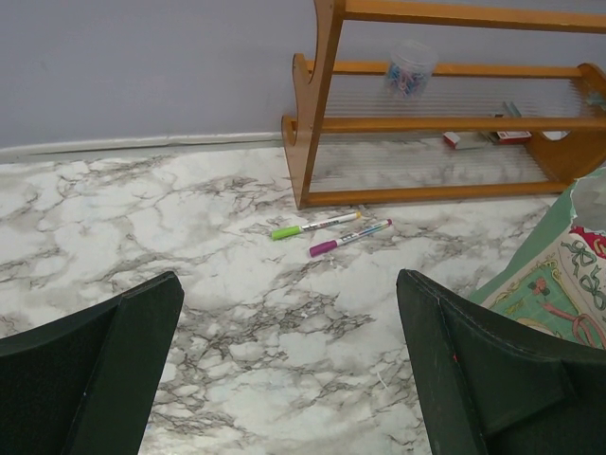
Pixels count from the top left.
[request] The green pen seen at <315, 226> and the pink pen seen at <348, 237>: distance?
(A) 5.1 centimetres
(B) 10.1 centimetres
[reply] A
[request] Point <213, 38> and point <101, 388>: distance?
(A) 12.6 centimetres
(B) 25.6 centimetres
(C) 52.0 centimetres
[reply] C
[request] Point <472, 420> and point <228, 351>: distance?
(A) 37.8 centimetres
(B) 105.9 centimetres
(C) 63.3 centimetres
(D) 22.6 centimetres
[reply] A
[request] Point <539, 349> and point <158, 111>: distance?
(A) 61.3 centimetres
(B) 128.7 centimetres
[reply] A
[request] If I'm looking through this camera, how far away is the pink pen seen at <348, 237>?
(A) 53.7 centimetres
(B) 29.6 centimetres
[reply] A
[request] distance camera point <228, 351>
(A) 42.9 centimetres
(B) 29.0 centimetres
[reply] A
[request] Between point <158, 111> and point <133, 441>, what's closest to the camera?
(A) point <158, 111>
(B) point <133, 441>
[reply] B
[request] Along the viewing direction, how far away is the green pen seen at <315, 226>?
(A) 54.3 centimetres
(B) 24.8 centimetres
[reply] A
